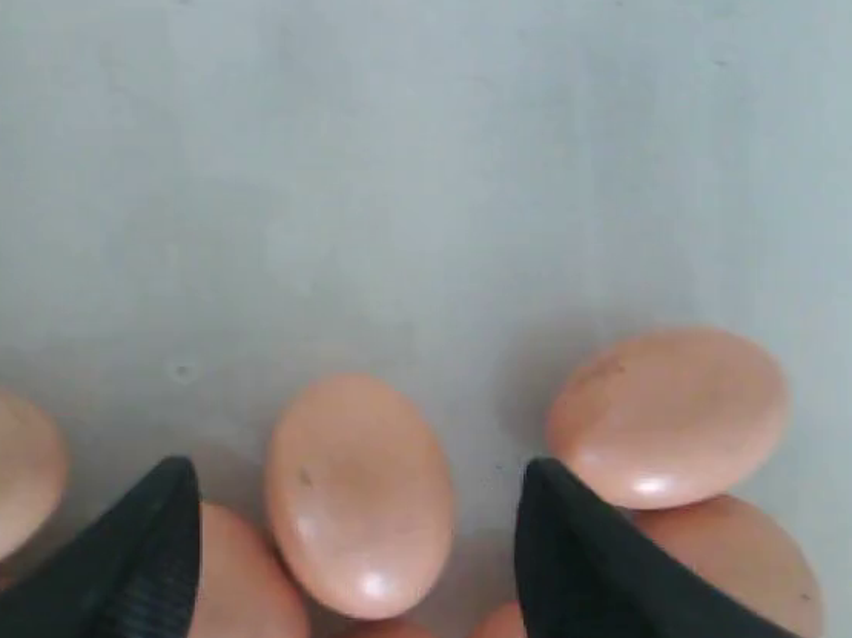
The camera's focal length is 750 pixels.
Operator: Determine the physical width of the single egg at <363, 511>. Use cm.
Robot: 4.2 centimeters
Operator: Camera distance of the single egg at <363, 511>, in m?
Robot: 0.161 meters
